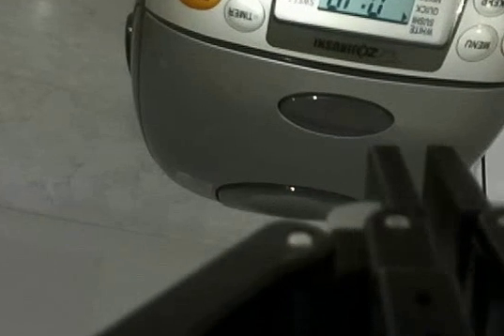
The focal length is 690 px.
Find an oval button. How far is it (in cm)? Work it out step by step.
Pixel: (331, 114)
Edge pixels: (281, 112), (393, 119)
Apparent size = √((393 − 281)² + (119 − 112)²) = 112 px
Real size ≈ 5.8 cm
Distance = focal length × real size / apparent size = 690 × 5.8 / 112 = 35.7 cm
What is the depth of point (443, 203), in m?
0.145
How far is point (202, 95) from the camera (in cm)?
35.1
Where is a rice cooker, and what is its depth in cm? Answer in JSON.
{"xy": [340, 23], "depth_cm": 31.6}
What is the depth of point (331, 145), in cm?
37.1
